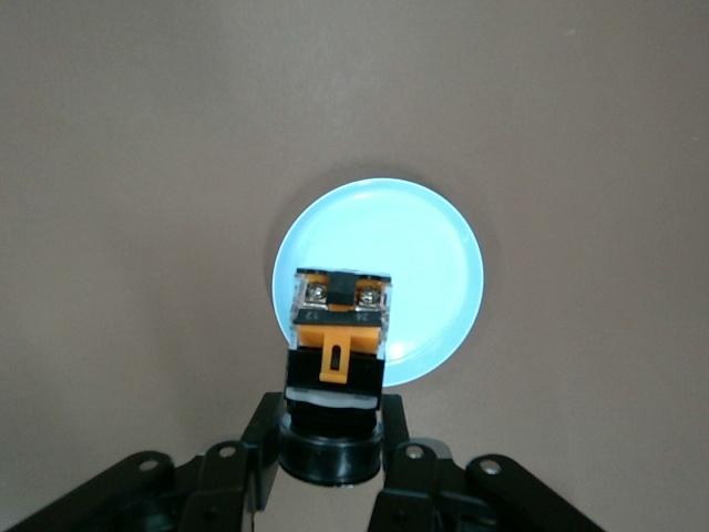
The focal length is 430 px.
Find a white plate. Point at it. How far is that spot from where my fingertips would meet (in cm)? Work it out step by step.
Where the fingertips would meet: pixel (331, 433), depth ≈ 16.4 cm
White plate: pixel (382, 224), depth ≈ 37.3 cm
Forward = object depth - fingertip depth = 37.3 - 16.4 = 20.9 cm
Right of the fingertips ≈ 3.2 cm
Down from the fingertips ≈ -10.2 cm
Straight-line distance = √(forward² + right² + down²) = √(20.9² + 3.2² + (-10.2)²) = 23.5 cm
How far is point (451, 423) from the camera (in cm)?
42.7
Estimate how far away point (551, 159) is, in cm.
38.6
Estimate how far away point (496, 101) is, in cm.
36.9
